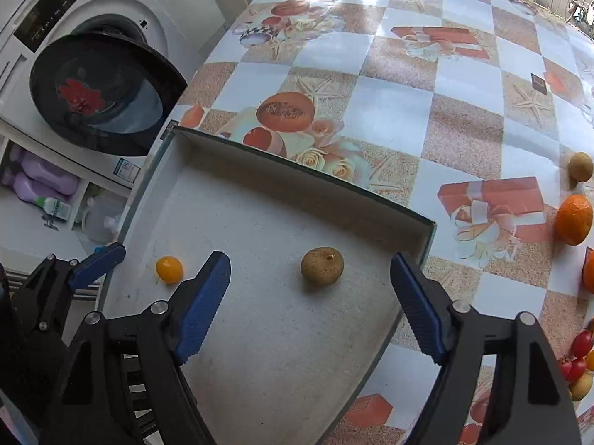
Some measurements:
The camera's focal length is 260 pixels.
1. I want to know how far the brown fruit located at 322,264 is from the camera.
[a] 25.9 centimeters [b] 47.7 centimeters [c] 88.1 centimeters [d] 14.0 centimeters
[d]
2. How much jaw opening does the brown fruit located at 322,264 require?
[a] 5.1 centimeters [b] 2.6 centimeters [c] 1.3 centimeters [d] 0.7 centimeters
[b]
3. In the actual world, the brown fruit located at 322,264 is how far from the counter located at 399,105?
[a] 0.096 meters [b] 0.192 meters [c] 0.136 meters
[c]
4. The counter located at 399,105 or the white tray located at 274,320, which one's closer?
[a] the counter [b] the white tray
[b]
